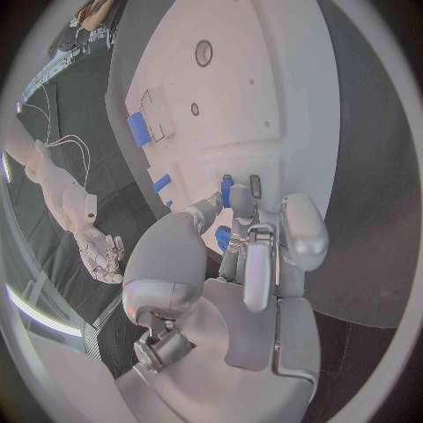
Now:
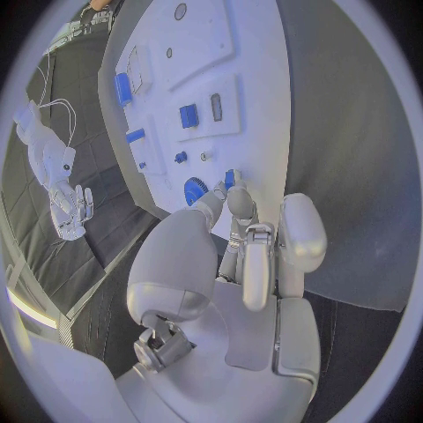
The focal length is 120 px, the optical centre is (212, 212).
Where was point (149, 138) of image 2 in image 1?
[176, 185]
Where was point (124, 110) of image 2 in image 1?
[143, 149]
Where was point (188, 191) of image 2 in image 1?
[221, 239]
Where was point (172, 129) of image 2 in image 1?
[203, 186]
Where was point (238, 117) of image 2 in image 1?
[278, 203]
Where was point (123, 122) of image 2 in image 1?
[143, 158]
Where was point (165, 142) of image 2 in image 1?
[194, 191]
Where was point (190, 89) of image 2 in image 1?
[225, 158]
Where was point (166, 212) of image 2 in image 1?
hidden
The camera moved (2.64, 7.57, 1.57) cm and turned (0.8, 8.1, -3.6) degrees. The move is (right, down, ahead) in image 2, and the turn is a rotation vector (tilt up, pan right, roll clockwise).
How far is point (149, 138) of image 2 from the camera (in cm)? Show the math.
Match in image 1: (176, 185)
Lens distortion: too large to triangulate
Estimated depth ~ 21.2 cm
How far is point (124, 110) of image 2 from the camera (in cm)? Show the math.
Match in image 1: (143, 149)
Lens distortion: too large to triangulate
Estimated depth ~ 24.2 cm
